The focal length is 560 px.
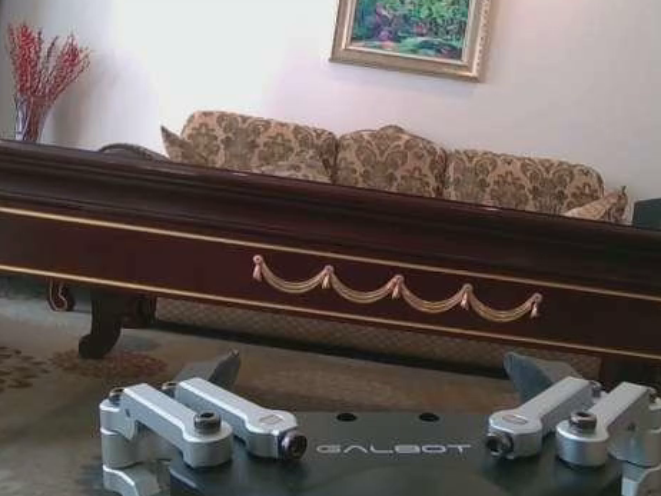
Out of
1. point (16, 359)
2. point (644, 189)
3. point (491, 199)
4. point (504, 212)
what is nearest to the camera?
point (504, 212)

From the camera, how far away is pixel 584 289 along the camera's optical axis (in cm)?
86.6

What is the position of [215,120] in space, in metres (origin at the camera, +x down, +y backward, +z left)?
(-0.610, -2.685, 0.547)

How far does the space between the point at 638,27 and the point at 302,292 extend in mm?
2902

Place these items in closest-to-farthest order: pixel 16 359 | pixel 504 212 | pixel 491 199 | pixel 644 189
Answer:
1. pixel 504 212
2. pixel 16 359
3. pixel 491 199
4. pixel 644 189

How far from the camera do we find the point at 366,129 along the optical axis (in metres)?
2.959

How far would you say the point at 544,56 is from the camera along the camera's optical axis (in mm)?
2913

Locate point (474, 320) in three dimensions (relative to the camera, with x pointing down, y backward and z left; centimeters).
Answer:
(11.4, -87.8, -22.6)

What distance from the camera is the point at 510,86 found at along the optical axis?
292.3 cm

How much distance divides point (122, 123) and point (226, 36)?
724 mm

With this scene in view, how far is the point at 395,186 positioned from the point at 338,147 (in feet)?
1.139

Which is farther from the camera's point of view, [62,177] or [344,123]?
[344,123]

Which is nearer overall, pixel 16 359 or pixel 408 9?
pixel 16 359

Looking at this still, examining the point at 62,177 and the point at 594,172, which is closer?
the point at 62,177

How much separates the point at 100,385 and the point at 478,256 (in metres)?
0.987

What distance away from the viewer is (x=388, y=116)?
2.950 meters

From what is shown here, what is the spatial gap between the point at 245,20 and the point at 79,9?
891 mm

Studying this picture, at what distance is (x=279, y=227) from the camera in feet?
2.870

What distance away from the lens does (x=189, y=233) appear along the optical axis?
884 mm

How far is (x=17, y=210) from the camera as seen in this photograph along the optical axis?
2.919ft

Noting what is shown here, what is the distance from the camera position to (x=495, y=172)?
103.30 inches

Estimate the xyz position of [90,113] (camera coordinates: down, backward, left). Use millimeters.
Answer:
(-718, -3001, 1274)

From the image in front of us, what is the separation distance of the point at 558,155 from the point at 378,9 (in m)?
1.227
